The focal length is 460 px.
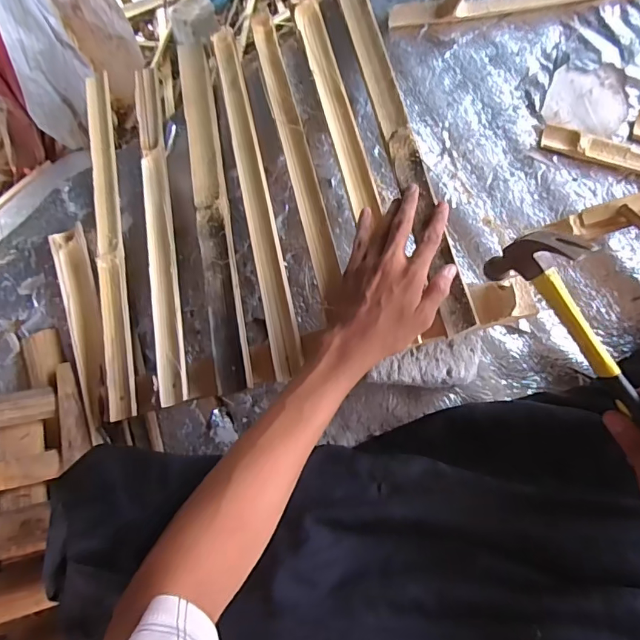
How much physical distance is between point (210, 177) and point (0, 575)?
1.713 ft

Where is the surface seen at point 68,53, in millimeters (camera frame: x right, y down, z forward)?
(-528, -559, 965)

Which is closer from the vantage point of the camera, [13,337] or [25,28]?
[13,337]

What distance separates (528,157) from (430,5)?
236 millimetres

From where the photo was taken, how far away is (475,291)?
0.490 m

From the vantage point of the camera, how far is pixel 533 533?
41.1 cm

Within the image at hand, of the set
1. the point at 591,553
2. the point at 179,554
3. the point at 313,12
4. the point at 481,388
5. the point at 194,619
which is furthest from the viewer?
the point at 313,12

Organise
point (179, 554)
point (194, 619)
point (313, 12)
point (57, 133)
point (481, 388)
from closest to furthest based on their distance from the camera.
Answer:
point (194, 619), point (179, 554), point (481, 388), point (313, 12), point (57, 133)

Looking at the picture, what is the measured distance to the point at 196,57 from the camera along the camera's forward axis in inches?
26.21

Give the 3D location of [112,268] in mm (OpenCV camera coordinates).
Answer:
(-276, -69, 612)

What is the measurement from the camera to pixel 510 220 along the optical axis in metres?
0.579

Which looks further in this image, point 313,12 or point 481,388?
point 313,12

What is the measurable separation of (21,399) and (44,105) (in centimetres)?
75.6

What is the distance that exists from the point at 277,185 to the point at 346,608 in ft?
1.596

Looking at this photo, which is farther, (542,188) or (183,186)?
(183,186)

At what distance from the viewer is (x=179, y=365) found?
554mm

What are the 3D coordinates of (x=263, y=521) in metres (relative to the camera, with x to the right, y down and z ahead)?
(-0.049, 0.173, 0.394)

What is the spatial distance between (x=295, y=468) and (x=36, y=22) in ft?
3.227

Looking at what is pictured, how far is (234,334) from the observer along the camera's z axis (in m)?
0.540

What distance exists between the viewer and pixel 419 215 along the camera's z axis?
0.517 metres

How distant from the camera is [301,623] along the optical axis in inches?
14.87

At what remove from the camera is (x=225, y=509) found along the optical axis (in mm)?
371

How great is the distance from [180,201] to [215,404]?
0.922ft
